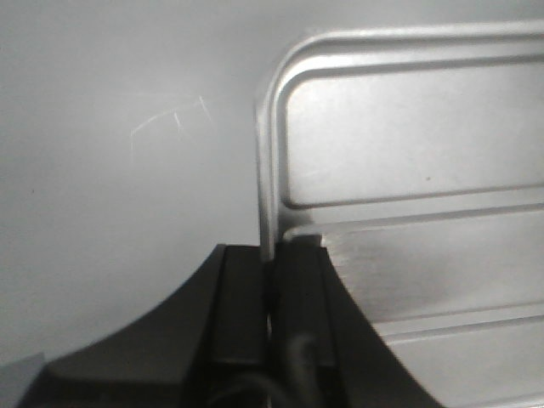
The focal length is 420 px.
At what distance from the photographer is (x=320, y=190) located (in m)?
0.129

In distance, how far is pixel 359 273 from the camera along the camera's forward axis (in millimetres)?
140

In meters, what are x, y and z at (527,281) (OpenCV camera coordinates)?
(0.093, 0.034, 0.149)

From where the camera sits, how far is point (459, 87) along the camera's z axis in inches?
5.09

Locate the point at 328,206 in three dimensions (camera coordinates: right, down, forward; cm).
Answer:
(2.1, 0.6, 13.0)

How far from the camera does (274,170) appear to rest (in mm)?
122

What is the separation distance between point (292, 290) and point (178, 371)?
1.51 inches

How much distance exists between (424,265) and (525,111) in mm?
58

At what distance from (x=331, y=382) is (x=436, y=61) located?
97 mm

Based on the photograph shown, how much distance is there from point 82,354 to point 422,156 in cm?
10.9

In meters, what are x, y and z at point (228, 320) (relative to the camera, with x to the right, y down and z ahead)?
(-0.007, 0.028, 0.086)

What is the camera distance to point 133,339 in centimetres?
7.1

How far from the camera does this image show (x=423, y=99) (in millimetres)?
130

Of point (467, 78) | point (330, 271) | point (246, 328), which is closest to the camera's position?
point (246, 328)

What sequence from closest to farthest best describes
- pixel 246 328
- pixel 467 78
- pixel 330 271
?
pixel 246 328, pixel 330 271, pixel 467 78

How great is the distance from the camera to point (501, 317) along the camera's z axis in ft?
0.502

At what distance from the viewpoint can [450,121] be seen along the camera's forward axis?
0.431ft

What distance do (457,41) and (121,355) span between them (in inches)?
4.69

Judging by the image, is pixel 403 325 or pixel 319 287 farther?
pixel 403 325

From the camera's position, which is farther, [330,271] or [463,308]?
[463,308]

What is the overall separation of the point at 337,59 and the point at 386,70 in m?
0.016

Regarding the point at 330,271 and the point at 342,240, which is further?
the point at 342,240

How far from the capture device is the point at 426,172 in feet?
0.436
